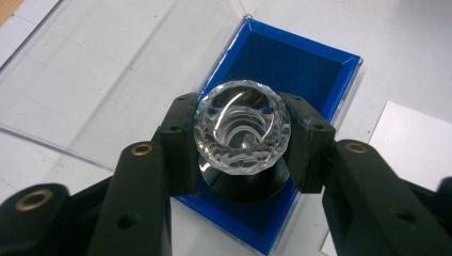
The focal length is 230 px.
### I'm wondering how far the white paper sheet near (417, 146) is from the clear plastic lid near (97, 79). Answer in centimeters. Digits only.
23.4

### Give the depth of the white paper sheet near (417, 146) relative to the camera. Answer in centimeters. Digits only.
14.1

